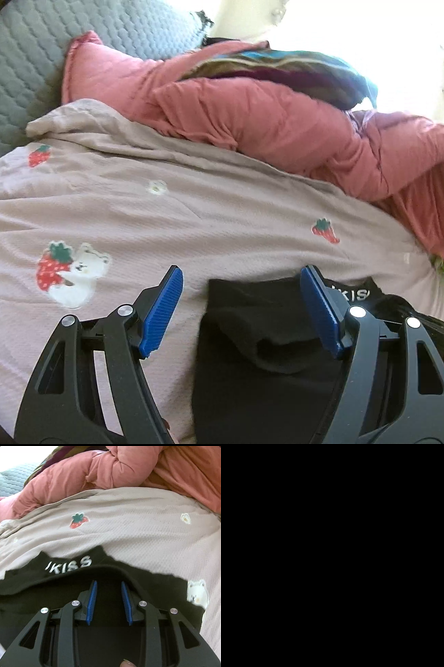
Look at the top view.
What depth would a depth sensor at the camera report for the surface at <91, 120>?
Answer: About 33.7 centimetres
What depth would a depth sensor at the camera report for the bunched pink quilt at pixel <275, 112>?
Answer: About 37.5 centimetres
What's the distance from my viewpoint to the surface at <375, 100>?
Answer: About 38.7 centimetres
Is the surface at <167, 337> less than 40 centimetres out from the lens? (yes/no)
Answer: Yes
